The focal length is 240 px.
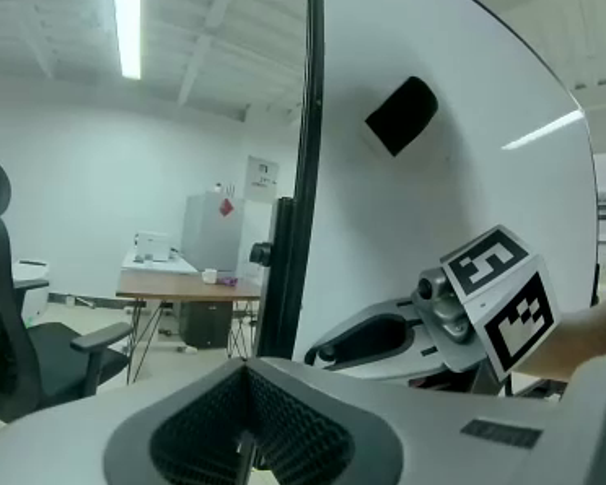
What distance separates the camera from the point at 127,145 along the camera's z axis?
7.609ft

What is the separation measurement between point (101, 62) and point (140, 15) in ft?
5.078

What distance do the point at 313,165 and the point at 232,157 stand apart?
320.4 centimetres

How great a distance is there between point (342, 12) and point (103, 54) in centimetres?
318.2

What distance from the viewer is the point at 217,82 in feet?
8.371

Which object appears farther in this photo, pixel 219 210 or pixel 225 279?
pixel 219 210

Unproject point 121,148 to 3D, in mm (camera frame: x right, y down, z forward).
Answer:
(-2103, -1127, 2278)

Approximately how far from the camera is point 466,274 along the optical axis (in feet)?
0.592

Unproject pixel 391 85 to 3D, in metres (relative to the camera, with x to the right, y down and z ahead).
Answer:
(0.126, -0.205, 0.296)

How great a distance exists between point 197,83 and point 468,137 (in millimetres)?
3243

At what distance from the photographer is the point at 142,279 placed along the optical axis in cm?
134.9

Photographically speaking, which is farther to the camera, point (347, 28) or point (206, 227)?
point (206, 227)

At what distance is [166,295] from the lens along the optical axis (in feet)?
3.867

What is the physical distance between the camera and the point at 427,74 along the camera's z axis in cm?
32.1

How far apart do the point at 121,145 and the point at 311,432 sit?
10.798 ft

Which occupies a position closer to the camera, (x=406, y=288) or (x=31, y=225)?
(x=406, y=288)

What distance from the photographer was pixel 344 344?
0.219 m

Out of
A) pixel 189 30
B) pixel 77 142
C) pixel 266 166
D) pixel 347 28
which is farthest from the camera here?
pixel 266 166

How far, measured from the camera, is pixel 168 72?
2.236 metres

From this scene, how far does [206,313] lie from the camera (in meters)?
2.058

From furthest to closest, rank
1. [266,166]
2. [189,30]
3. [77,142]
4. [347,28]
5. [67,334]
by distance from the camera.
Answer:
[266,166]
[77,142]
[189,30]
[67,334]
[347,28]

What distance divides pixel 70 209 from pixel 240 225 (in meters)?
2.018

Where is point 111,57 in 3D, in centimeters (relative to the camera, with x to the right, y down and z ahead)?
(-204.4, -213.0, 180.5)
